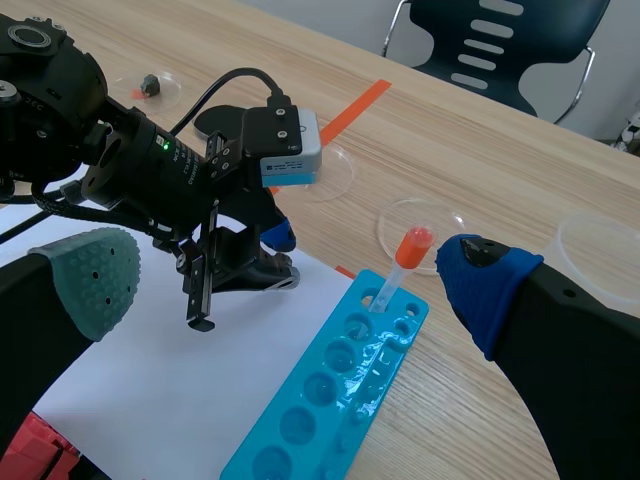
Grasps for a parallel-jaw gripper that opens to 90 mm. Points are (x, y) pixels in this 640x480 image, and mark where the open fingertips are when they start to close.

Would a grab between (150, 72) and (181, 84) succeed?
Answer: No

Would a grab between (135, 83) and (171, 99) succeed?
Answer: Yes

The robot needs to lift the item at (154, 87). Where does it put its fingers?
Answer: [[137, 89], [165, 96]]

